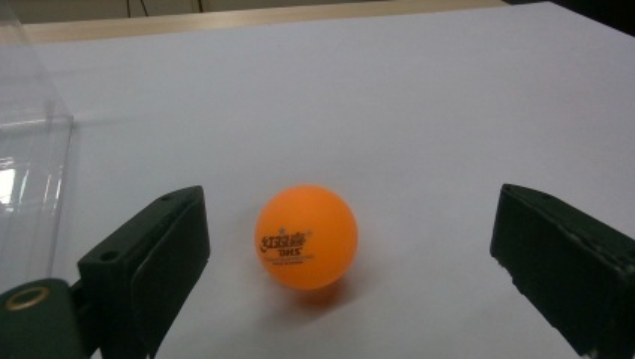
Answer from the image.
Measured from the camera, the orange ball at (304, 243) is 11 cm away.
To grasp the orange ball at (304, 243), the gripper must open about 4 cm.
